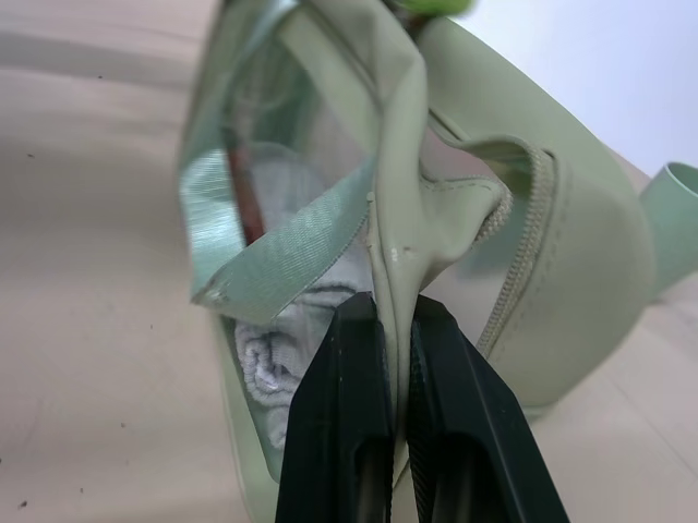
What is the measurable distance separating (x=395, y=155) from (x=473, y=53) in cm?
6.1

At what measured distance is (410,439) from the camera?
0.069 m

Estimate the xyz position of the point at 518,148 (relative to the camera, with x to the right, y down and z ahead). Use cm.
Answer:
(3.8, -2.5, 9.4)

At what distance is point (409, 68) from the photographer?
0.109 metres

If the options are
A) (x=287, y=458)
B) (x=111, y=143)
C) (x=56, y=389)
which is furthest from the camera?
(x=111, y=143)

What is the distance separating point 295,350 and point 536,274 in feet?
0.328

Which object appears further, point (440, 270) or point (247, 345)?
point (247, 345)

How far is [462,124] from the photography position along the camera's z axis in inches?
4.38

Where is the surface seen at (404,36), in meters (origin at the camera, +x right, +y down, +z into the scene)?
(0.016, -0.061, 0.116)

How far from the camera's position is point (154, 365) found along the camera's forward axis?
0.194 meters

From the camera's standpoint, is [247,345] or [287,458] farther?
[247,345]

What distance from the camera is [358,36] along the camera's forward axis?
0.125m

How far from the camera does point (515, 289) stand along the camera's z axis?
0.087m

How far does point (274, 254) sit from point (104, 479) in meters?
0.114

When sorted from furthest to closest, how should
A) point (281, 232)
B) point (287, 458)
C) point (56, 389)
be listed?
point (56, 389)
point (281, 232)
point (287, 458)

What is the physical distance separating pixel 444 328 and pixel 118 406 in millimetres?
159

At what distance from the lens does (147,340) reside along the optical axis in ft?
0.660

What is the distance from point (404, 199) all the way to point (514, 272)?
2.6cm

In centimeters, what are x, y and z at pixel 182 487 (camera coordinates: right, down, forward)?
(-6.1, 8.6, 16.2)

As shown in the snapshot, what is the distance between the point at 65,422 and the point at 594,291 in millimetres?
187

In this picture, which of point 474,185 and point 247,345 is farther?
point 247,345

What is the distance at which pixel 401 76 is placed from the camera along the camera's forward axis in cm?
10.9

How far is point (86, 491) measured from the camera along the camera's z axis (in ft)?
0.499
